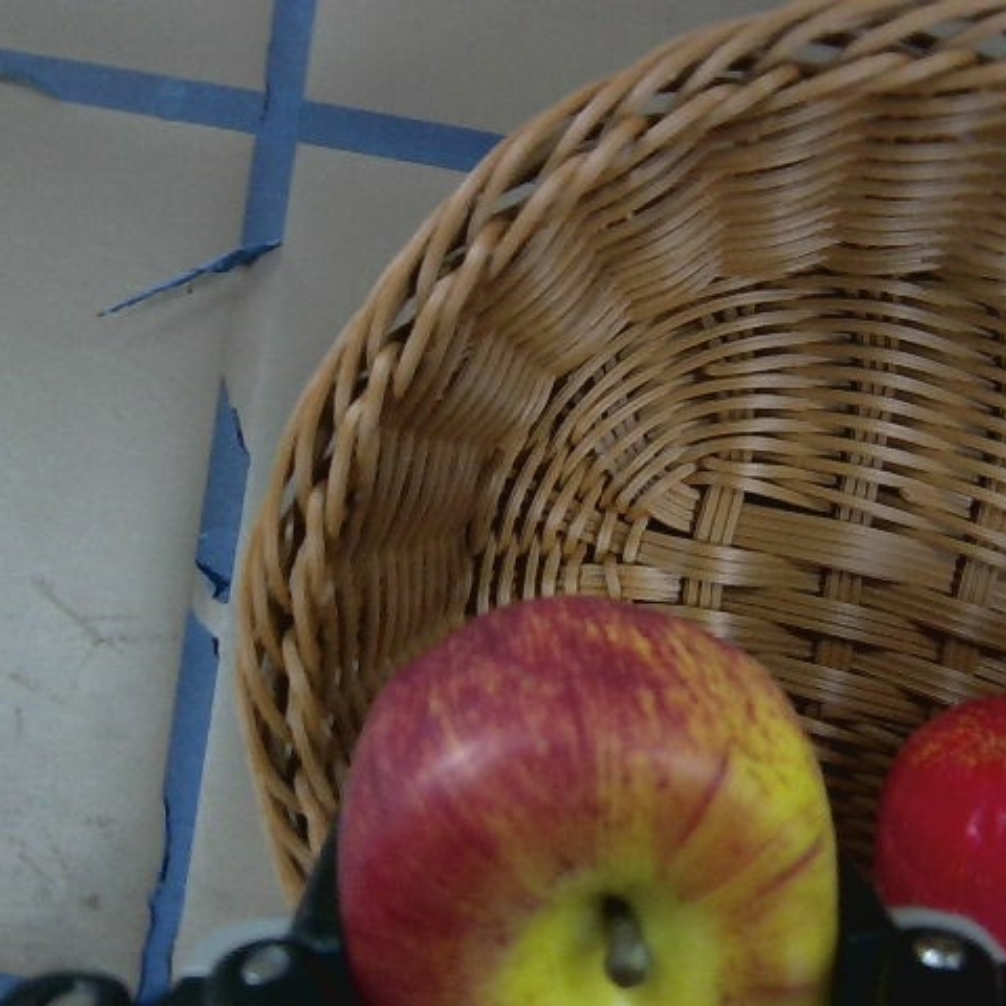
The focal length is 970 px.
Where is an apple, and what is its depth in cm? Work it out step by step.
Pixel: (587, 818)
Endpoints: (344, 801), (826, 801)
Size in pixels = 826 - 344 = 482 px
True size ≈ 5.9 cm
Depth = focal length * true size / size in pixels = 970 * 5.9 / 482 = 11.9 cm
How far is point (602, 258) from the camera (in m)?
0.196
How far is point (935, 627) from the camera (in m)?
0.230
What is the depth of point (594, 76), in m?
0.225
